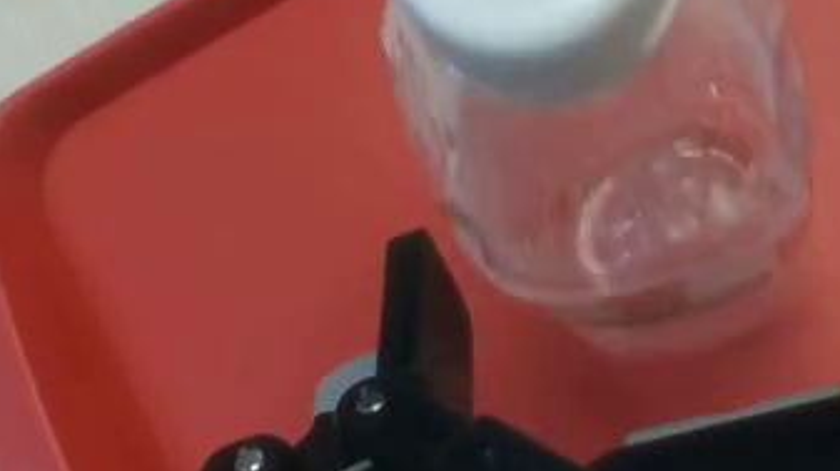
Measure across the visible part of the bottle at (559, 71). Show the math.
Physical span: about 5.5 cm
Edges: (401, 104), (785, 24)
Span in the image = sqrt((785 - 401)^2 + (104 - 24)^2) = 392 px
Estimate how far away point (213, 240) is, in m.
0.413
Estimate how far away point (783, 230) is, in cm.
24.1
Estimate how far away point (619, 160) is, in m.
0.200
